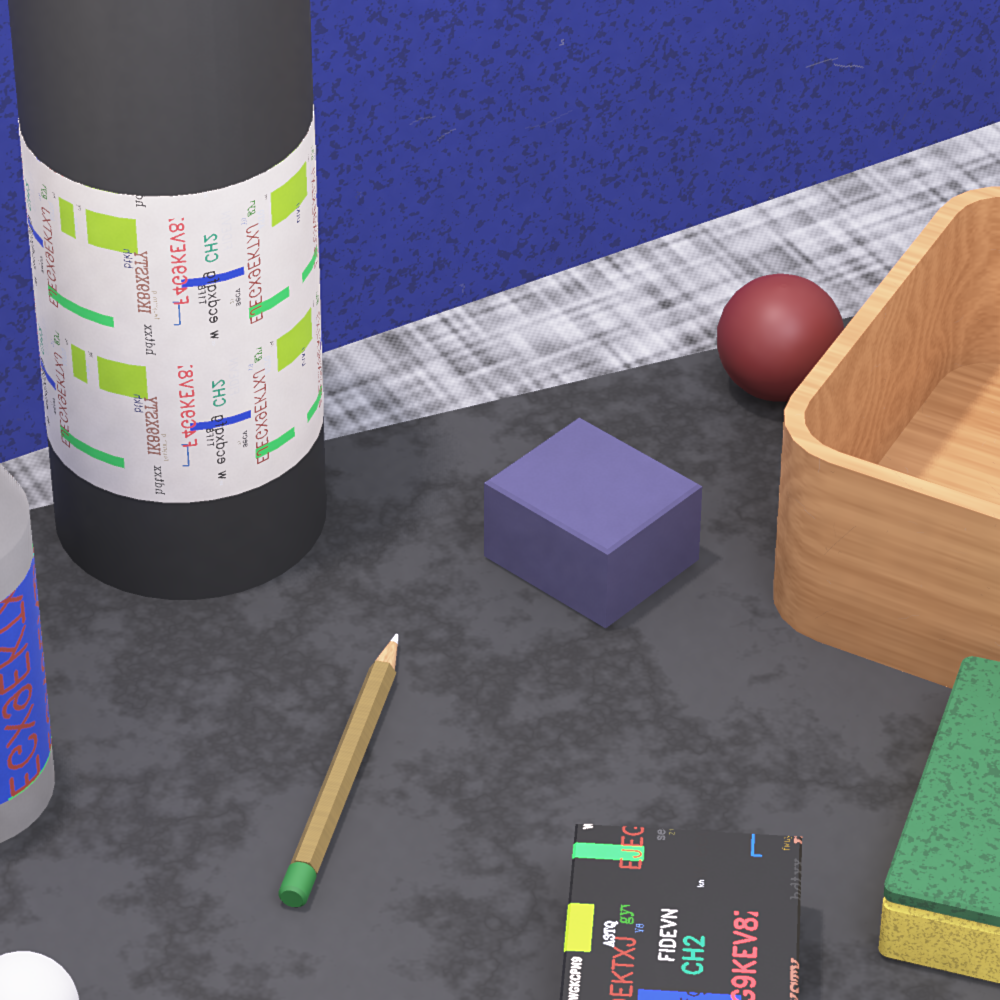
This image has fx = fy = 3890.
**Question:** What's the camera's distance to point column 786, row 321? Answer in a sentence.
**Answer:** From where the picture was taken, point column 786, row 321 is about 1276mm away.

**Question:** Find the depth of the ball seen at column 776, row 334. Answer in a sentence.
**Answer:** The distance between the lens and the ball seen at column 776, row 334 is 1276mm.

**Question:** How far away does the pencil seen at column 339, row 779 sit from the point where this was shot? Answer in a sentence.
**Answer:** The pencil seen at column 339, row 779 appears at a camera distance of 1151mm.

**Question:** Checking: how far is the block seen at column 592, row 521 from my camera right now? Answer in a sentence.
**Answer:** From the viewpoint of this photo, the block seen at column 592, row 521 is 1206mm away.

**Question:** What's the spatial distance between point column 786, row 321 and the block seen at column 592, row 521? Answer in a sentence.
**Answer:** distance from point column 786, row 321 to the block seen at column 592, row 521 is roughly 116mm

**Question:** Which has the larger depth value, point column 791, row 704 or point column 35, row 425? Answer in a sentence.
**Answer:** Given point column 791, row 704 and point column 35, row 425, the farther one from the lens is point column 35, row 425.

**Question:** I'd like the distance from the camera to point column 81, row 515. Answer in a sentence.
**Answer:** Seen from the camera, point column 81, row 515 lies at a depth of 1221mm.

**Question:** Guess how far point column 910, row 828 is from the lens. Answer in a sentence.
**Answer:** From the viewpoint of this photo, point column 910, row 828 is 1107mm away.

